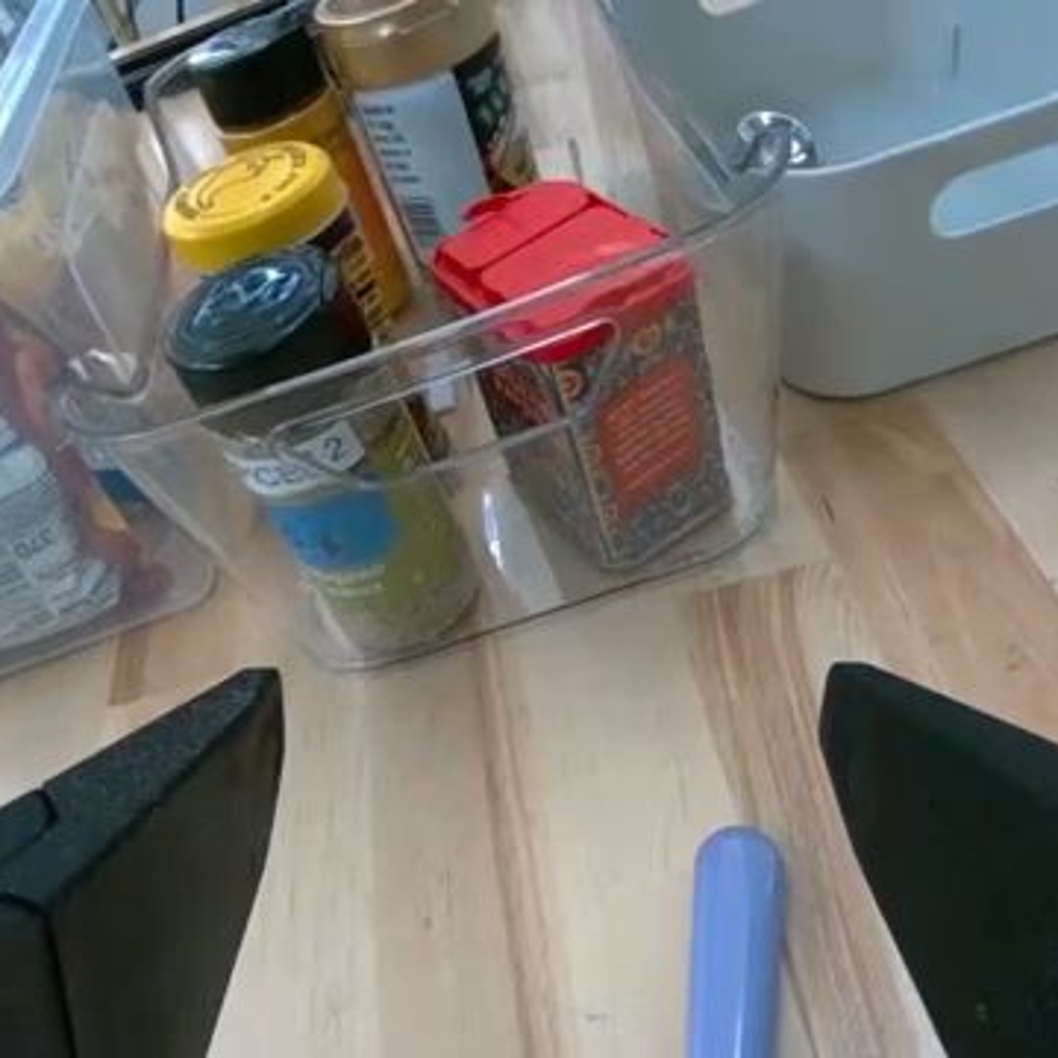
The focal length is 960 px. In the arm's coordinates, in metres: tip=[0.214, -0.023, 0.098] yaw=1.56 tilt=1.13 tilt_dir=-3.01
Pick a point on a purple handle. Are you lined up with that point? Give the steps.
Purple handle: at (739, 918)
Where the gripper would land if lowered vertically: (687, 1002)
Error right in the image ~ 0.013 m
Error up in the image ~ 0.014 m
Image right, in the arm's axes = (cos(yaw), sin(yaw)) = (cos(1.56), sin(1.56)) = (0.011, 1.000)
Image up, in the arm's axes = (-sin(yaw), cos(yaw)) = (-1.000, 0.011)
Move = error right * image right + error up * image up = 0.013 * (0.011, 1.000) + 0.014 * (-1.000, 0.011) = (-0.014, 0.013) m
Target = tip + move = (0.214, -0.023) + (-0.014, 0.013) = (0.200, -0.010) m
Distance to move = sqrt((-0.014)**2 + 0.013**2) = 0.019 m
Lined up (within 0.02 m)? 0.019 < 0.02, so yes
